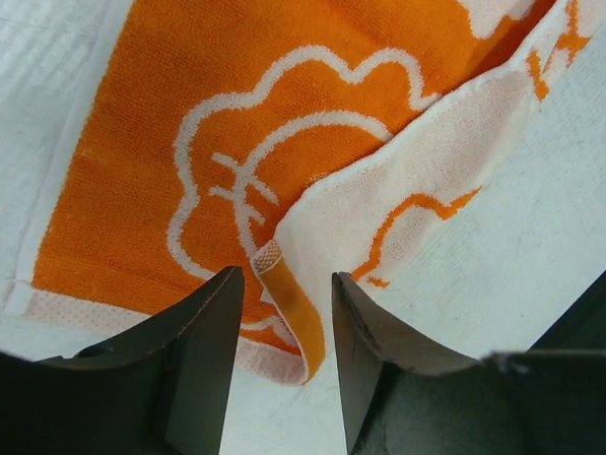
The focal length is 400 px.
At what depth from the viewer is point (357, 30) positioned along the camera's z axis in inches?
6.56

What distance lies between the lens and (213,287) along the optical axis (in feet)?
0.388

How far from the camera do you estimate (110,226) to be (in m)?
0.163

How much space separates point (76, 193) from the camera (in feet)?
0.504

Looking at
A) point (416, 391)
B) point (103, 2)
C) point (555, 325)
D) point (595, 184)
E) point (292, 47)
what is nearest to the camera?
point (416, 391)

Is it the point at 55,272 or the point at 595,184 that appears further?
the point at 595,184

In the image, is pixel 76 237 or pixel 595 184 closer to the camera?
pixel 76 237

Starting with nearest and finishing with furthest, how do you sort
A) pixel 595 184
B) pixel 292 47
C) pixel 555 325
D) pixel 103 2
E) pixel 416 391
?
pixel 416 391 < pixel 103 2 < pixel 292 47 < pixel 595 184 < pixel 555 325

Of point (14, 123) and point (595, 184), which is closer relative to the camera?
point (14, 123)

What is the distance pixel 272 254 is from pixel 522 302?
0.218 m

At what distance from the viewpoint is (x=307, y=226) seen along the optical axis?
192 millimetres

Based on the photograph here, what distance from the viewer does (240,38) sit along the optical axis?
0.151 m

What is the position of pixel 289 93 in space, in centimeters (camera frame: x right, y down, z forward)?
(-0.5, -5.5, 16.6)

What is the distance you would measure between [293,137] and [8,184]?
0.112m

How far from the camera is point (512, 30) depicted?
192mm

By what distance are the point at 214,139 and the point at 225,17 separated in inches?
1.78

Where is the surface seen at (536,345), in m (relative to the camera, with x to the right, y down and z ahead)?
(0.192, 0.097, 0.325)

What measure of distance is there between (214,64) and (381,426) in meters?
0.138

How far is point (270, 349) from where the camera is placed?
21.9cm

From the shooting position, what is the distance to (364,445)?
0.241ft

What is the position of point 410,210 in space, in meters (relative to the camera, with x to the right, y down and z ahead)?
(0.057, -0.009, 0.211)

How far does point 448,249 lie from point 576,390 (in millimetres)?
221
